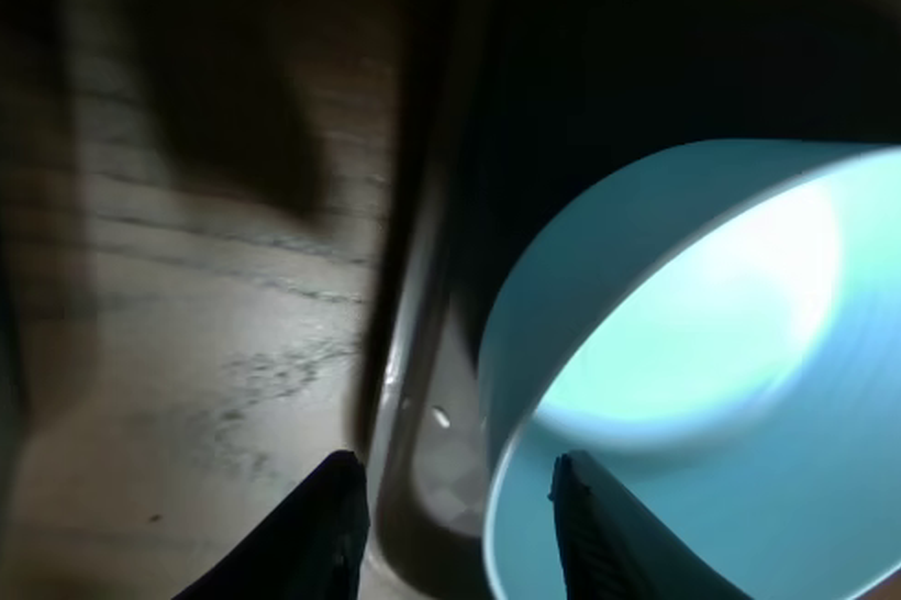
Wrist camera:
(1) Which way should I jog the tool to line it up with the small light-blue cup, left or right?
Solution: right
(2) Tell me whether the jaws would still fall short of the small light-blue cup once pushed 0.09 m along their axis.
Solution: No
